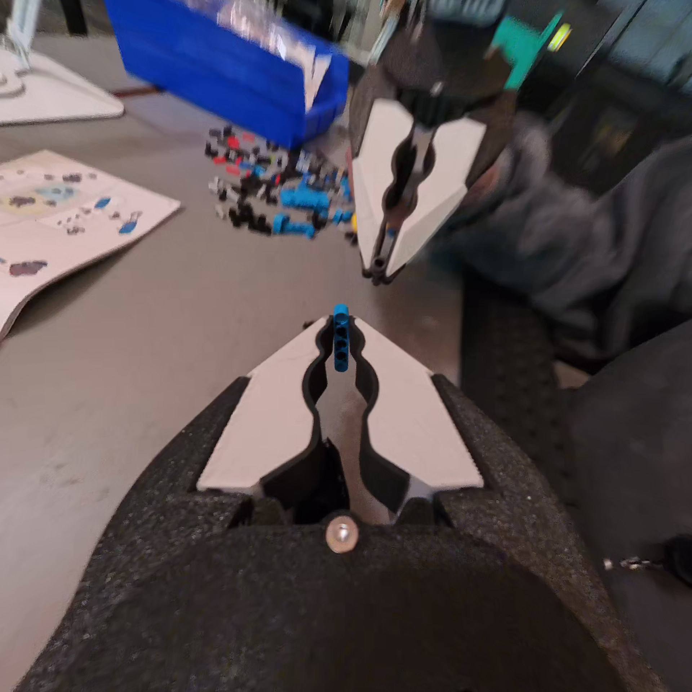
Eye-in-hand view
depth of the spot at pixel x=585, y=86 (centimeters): 103.5
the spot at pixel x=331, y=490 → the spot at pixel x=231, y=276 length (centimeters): 18.7
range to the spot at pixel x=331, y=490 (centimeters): 17.0
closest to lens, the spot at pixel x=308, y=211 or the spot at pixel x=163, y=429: spot at pixel x=163, y=429
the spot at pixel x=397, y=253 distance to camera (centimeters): 14.4
